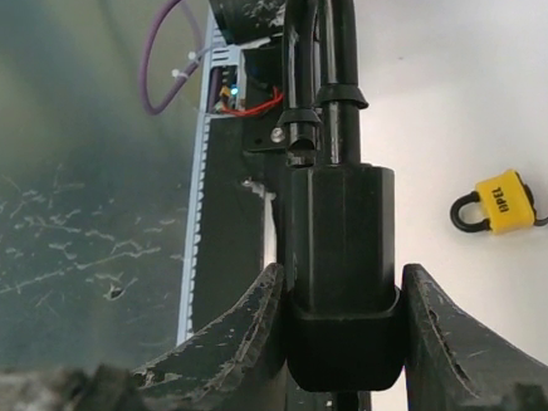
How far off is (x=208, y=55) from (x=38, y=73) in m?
0.189

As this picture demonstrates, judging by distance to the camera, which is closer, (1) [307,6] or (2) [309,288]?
(2) [309,288]

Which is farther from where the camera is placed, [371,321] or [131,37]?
[131,37]

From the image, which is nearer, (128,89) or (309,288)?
(309,288)

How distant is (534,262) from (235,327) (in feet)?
1.266

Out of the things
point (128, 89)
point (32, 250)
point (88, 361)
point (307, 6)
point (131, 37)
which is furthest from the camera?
point (131, 37)

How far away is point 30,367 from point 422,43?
0.468 metres

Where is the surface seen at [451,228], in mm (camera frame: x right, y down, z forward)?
(152, 19, 446)

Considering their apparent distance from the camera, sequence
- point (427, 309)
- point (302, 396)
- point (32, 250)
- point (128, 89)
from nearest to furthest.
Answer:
1. point (427, 309)
2. point (302, 396)
3. point (32, 250)
4. point (128, 89)

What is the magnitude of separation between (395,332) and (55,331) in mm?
419

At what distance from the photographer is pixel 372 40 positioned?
0.566 m

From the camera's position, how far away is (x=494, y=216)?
1.372ft

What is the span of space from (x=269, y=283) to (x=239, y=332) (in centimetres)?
2.9

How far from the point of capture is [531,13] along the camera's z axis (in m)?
0.541

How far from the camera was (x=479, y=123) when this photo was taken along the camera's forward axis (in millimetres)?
490

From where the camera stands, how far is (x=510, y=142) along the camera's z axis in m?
0.473

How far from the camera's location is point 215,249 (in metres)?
0.477

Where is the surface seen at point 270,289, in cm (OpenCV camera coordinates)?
(0.0, 1.8, 12.0)

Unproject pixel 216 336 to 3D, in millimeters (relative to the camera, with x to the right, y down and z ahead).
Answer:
(-9, 22, 95)

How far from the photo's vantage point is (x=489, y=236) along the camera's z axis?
0.435m

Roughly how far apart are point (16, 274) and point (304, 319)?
456 mm

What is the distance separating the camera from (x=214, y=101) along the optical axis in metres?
0.561

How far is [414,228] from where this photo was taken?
0.453 m
